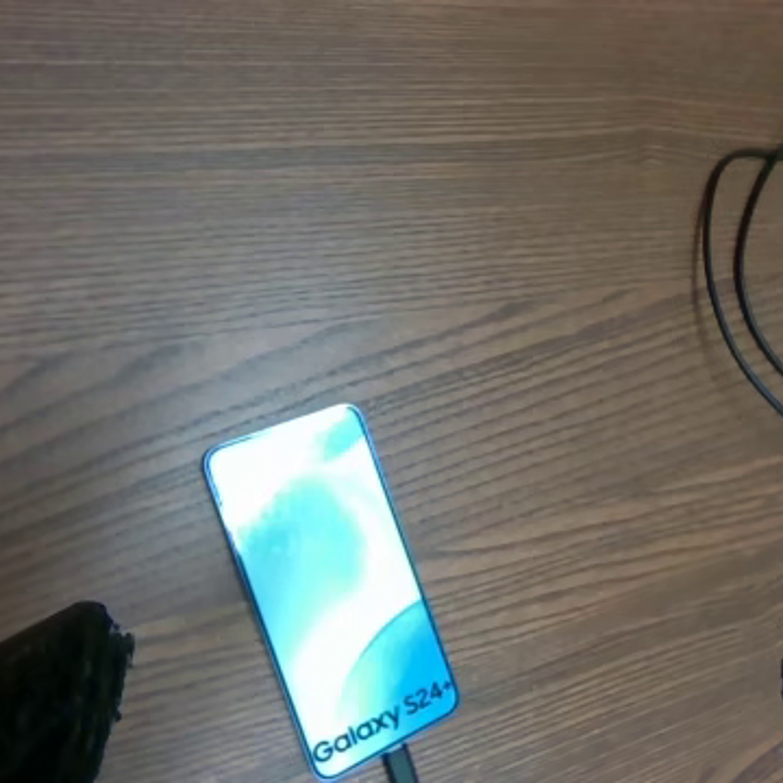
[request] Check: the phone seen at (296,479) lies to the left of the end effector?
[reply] yes
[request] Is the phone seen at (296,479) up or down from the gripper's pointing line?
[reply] It's down.
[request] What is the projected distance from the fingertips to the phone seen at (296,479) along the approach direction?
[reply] Around 0.202 metres forward.
